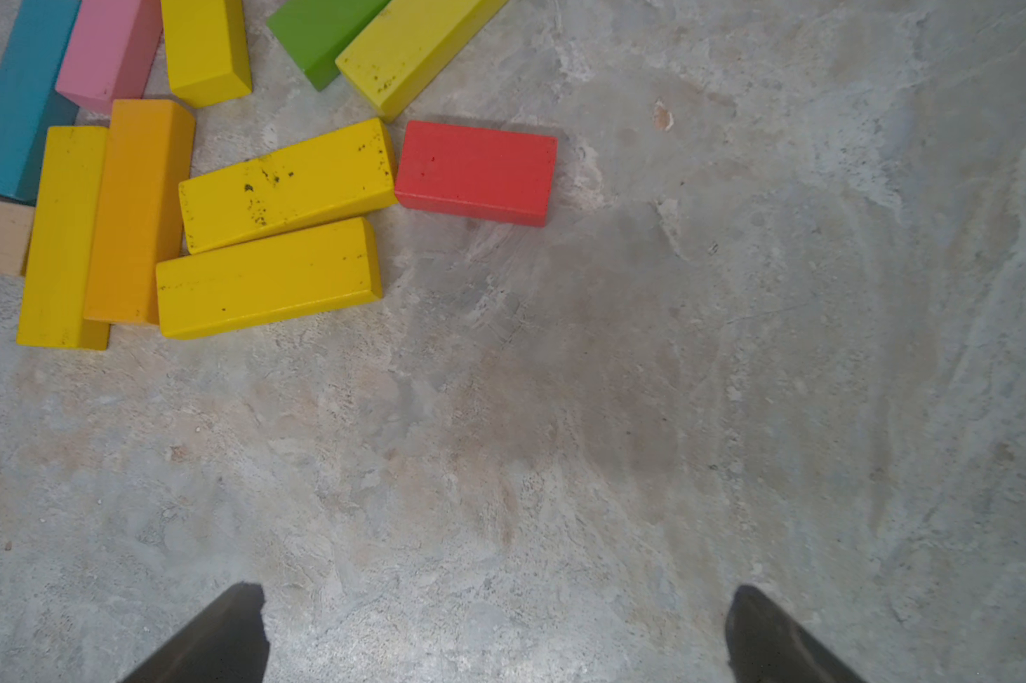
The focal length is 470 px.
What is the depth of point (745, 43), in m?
0.192
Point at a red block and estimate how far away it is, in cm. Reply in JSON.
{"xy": [477, 172], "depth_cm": 18.5}
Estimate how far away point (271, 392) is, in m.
0.200
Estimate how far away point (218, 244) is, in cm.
19.5
